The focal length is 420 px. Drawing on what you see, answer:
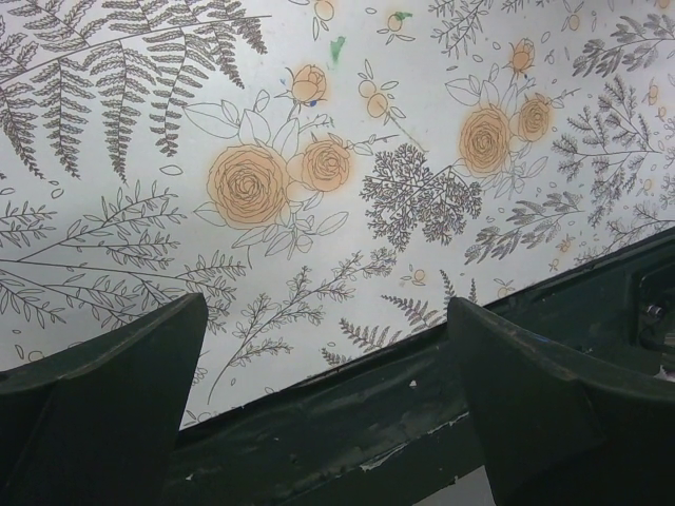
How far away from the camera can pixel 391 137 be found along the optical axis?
0.225 metres

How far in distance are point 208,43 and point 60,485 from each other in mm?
171

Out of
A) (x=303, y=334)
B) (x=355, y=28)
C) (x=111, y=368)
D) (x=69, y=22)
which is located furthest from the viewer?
(x=303, y=334)

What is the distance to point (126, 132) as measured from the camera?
175 millimetres

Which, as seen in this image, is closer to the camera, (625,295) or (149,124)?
(149,124)

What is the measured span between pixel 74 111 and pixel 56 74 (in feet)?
0.047

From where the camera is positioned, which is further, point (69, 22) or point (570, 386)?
point (69, 22)

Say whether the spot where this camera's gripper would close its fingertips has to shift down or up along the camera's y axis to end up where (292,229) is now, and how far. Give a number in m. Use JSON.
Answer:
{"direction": "up", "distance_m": 0.032}

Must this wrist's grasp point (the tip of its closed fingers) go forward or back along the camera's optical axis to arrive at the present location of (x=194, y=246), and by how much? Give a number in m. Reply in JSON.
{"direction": "forward", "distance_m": 0.047}

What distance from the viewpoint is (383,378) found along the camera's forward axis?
10.34 inches

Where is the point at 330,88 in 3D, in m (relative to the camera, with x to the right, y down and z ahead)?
(0.001, -0.084, 0.206)

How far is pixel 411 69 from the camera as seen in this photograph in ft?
0.724

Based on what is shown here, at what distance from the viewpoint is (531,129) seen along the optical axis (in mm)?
263

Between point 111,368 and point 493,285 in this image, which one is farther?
point 493,285

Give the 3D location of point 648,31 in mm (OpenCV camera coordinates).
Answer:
(222, -157, 286)

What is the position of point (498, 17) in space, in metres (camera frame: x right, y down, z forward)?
(0.097, -0.138, 0.235)

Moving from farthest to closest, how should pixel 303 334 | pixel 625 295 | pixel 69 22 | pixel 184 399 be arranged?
pixel 625 295 > pixel 303 334 > pixel 69 22 > pixel 184 399

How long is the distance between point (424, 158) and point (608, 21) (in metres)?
0.166

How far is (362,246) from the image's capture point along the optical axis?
232 mm

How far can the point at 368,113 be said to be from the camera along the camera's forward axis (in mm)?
216

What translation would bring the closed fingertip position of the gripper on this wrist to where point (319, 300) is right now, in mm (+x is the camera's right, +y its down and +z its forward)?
(-4, 6, 80)

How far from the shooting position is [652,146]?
31.5 cm

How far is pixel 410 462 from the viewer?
0.930 feet

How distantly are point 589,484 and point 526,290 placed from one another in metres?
0.247

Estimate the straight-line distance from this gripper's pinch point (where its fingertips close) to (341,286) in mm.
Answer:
84

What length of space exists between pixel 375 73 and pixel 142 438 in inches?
7.57

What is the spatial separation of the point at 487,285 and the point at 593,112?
0.141 m
